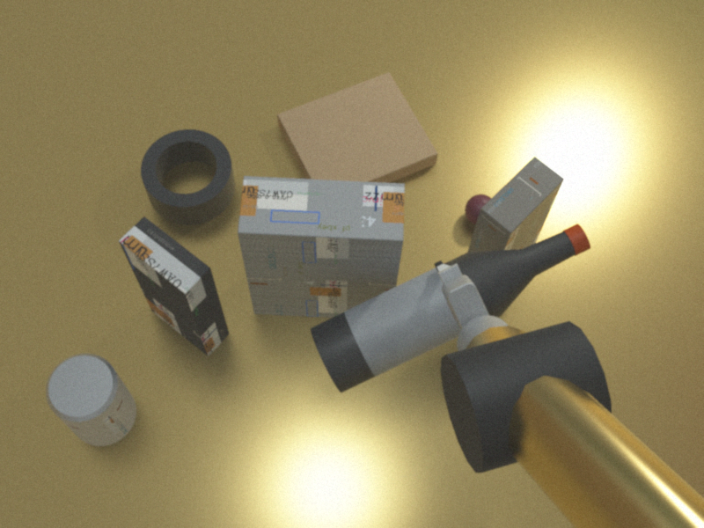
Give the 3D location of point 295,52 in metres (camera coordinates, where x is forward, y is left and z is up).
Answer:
(1.270, 0.079, 0.295)

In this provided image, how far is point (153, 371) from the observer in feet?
3.50

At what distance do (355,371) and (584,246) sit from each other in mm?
270

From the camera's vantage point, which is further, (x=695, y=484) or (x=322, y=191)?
(x=695, y=484)

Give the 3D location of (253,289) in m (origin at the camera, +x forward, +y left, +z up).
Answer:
(1.035, 0.111, -0.029)

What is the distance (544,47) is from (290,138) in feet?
1.29

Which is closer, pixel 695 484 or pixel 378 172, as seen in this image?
pixel 695 484

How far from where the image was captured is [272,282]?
101.5 cm

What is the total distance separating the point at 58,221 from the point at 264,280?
1.036ft

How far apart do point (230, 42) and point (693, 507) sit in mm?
956

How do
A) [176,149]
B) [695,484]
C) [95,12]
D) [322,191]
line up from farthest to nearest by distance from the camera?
[95,12], [176,149], [695,484], [322,191]

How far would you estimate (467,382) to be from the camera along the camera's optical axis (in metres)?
0.63

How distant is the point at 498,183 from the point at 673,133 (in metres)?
0.26

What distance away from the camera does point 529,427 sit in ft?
2.00

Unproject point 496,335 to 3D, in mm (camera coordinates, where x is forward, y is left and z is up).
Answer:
(712, -113, -56)

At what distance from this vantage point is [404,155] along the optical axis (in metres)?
1.17

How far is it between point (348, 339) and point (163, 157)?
38.3cm

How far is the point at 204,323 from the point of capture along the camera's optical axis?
3.284 feet

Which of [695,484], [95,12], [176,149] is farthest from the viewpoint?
[95,12]

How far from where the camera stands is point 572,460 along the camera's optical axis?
56.8cm

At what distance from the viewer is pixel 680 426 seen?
1.05 meters

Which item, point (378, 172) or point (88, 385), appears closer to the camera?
point (88, 385)

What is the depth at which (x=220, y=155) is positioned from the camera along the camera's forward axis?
114.0 centimetres
